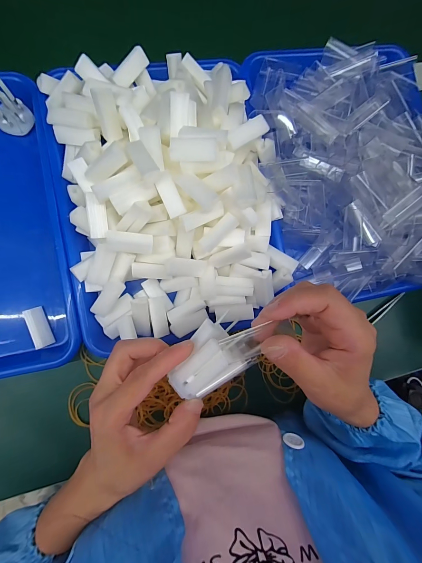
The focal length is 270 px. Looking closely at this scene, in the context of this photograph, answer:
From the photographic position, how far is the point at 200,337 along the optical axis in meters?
0.21

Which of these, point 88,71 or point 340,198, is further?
point 340,198

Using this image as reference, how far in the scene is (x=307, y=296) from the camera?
0.17 metres

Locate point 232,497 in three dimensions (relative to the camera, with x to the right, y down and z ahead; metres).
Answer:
(0.017, 0.173, 0.217)

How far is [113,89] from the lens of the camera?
0.863 ft

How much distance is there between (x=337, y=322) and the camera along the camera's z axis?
0.17 metres

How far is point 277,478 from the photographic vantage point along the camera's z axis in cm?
22.8

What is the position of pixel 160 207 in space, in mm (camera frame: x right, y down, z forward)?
(-52, -75, 275)

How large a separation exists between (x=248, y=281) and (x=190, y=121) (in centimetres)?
18.0

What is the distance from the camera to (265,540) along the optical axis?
0.19 m

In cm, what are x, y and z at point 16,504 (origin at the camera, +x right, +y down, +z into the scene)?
(-29.0, 33.2, 40.3)

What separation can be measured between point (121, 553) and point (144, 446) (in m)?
0.07

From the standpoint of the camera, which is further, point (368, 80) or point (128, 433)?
point (368, 80)

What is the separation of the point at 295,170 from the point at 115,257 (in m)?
0.23

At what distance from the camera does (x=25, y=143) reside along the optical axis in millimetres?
325

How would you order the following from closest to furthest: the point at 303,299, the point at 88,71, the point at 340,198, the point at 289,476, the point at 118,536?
the point at 303,299 < the point at 118,536 < the point at 289,476 < the point at 88,71 < the point at 340,198

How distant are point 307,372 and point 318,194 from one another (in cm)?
23.2

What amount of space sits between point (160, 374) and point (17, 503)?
42.0 cm

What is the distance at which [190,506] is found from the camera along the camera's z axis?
21.4 centimetres

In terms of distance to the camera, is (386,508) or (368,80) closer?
(386,508)

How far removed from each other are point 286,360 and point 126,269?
0.20 m

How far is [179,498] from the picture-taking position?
221 mm

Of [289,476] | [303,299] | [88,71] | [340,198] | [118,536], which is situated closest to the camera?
[303,299]
